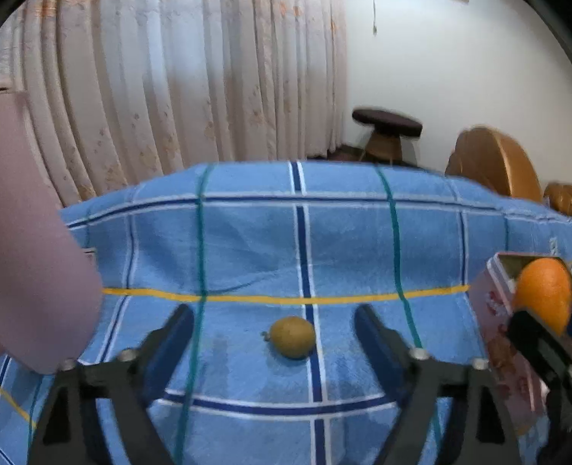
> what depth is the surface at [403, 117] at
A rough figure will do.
Its depth is about 1686 millimeters.
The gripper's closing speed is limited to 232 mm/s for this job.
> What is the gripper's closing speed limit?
The gripper's closing speed limit is 232 mm/s.
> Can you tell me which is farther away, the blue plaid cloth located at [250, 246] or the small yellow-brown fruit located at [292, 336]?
The blue plaid cloth is more distant.
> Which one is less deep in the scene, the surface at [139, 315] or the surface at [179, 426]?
The surface at [179, 426] is closest.
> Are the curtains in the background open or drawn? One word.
Drawn
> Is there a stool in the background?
Yes, there is a stool with a dark seat in the background.
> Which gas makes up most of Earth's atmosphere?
Nitrogen makes up most of Earth's atmosphere.
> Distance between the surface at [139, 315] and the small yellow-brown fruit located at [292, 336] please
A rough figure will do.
My estimate is 121 millimeters.
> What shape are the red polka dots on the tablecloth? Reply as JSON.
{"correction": "The tablecloth has no red polka dots; it is blue with a plaid pattern of lines."}
